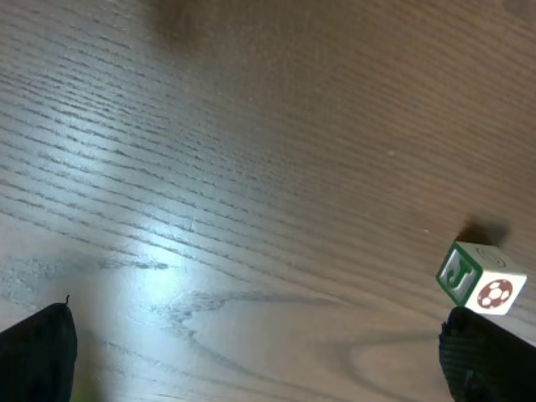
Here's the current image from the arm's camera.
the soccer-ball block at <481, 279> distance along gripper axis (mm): 110
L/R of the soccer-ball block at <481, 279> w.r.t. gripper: right
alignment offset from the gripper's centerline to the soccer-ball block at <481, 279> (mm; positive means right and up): [121, -77]
